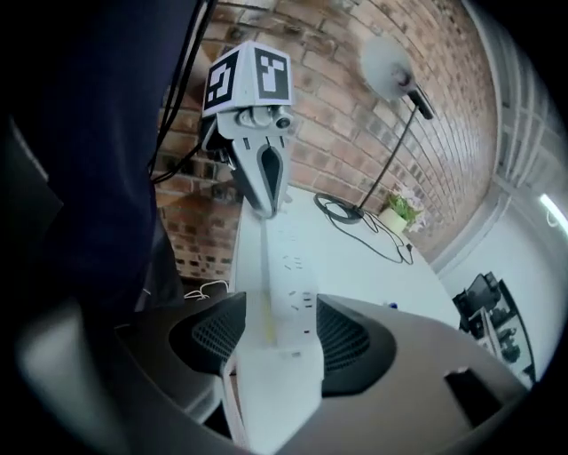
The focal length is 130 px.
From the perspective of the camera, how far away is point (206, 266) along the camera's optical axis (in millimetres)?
616

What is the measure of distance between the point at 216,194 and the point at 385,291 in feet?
1.645

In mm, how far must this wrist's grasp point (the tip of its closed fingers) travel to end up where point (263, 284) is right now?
41

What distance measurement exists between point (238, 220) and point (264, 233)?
29.7 centimetres

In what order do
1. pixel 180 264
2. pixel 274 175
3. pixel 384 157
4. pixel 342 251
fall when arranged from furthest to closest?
pixel 180 264, pixel 384 157, pixel 342 251, pixel 274 175

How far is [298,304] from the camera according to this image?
139 mm

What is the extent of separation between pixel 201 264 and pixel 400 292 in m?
0.770

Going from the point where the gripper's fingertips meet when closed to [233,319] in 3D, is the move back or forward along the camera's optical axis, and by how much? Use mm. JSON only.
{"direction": "back", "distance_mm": 25}

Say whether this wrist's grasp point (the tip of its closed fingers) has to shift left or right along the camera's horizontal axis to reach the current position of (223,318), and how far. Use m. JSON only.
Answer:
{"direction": "left", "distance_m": 0.030}

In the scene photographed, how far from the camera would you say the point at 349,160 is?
38.9 centimetres

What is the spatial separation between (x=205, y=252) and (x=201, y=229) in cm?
14.3

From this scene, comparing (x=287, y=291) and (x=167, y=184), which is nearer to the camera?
(x=287, y=291)

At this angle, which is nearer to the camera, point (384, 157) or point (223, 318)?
point (223, 318)

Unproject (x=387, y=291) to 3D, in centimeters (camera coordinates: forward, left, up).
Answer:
(20.6, -20.4, -12.7)

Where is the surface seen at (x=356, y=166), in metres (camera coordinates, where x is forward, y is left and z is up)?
(0.408, -0.255, 0.207)

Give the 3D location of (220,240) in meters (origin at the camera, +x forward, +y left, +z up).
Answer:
(0.518, 0.256, -0.059)

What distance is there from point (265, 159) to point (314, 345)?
0.249 meters

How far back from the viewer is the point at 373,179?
453 mm

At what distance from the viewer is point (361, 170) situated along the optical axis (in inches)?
16.51

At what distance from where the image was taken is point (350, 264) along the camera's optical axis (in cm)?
22.8

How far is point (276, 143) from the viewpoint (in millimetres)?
163

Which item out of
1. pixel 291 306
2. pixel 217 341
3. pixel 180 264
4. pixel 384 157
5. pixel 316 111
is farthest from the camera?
pixel 180 264

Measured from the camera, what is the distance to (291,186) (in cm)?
41.6

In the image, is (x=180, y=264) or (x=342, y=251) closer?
(x=342, y=251)

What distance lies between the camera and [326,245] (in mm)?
245

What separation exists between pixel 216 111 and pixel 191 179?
32.6cm

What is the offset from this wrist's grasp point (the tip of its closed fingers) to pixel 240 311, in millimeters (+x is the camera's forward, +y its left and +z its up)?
(-14, 27, -14)
